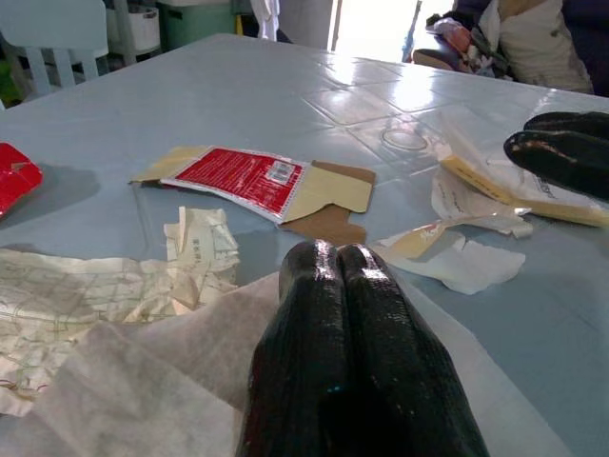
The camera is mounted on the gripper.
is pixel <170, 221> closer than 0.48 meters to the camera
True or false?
True
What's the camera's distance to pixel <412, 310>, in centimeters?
Pixel <412, 310> sits about 7.2 centimeters away.
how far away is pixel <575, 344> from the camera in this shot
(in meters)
Estimated at 0.209 meters.
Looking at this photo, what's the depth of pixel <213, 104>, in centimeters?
The camera is 45.1 centimeters from pixel <213, 104>.
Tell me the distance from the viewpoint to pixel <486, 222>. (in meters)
The camera is 0.298 meters from pixel <486, 222>.
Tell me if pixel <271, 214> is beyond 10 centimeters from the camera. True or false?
True
